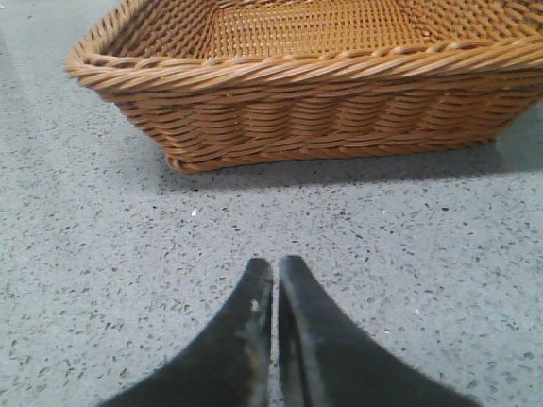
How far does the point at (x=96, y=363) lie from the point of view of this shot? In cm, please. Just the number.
16.0
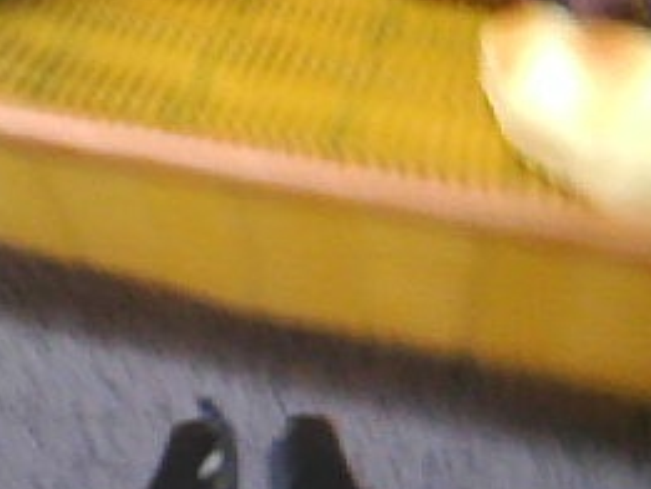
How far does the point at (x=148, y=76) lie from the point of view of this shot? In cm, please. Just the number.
36.3
